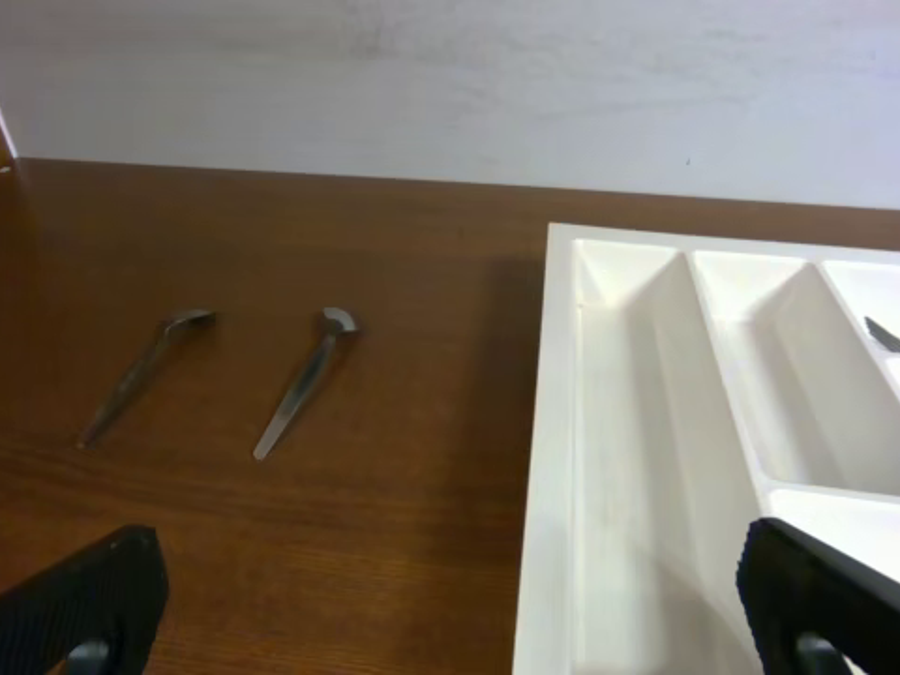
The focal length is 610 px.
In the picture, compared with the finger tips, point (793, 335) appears higher.
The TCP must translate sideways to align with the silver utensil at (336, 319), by 8 centimeters left.
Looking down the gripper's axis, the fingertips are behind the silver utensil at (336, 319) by 31 centimeters.
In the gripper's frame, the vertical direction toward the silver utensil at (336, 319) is down.
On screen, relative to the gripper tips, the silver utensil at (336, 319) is higher.
